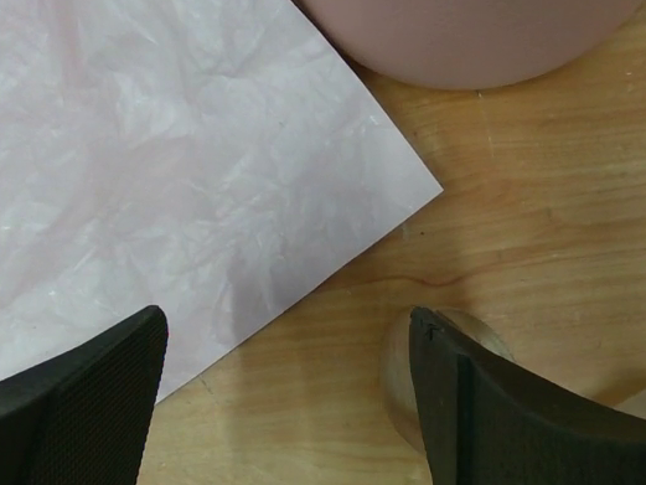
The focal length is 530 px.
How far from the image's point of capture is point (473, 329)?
173 mm

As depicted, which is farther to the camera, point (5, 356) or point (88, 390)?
point (5, 356)

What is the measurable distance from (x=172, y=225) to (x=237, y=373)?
0.059m

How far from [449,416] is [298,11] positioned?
0.148 m

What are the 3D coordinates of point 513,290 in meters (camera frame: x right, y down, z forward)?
(0.062, 0.016, 0.174)

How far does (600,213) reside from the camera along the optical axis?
0.173m

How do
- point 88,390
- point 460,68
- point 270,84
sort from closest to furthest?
point 88,390 → point 460,68 → point 270,84

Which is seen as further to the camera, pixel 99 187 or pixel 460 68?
pixel 99 187

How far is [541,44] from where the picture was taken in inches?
6.45

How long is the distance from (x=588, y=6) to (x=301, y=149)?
97 millimetres

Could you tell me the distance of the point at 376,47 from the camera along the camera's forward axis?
17.4 cm

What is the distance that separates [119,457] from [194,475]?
0.255 feet

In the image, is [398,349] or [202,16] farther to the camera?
[202,16]

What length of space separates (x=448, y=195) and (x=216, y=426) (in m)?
0.112

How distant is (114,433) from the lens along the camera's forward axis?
109mm

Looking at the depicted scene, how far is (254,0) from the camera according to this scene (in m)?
0.197

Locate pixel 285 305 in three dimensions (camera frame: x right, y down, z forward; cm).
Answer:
(-1.3, 2.2, 18.4)

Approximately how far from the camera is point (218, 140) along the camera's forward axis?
0.195 metres

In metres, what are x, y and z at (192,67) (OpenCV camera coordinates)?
(-0.049, -0.065, 0.199)

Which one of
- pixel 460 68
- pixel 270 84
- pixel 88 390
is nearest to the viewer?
pixel 88 390

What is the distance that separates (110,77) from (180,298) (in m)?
0.090

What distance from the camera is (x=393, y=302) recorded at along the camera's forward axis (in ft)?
0.588

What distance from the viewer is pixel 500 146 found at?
0.592 feet
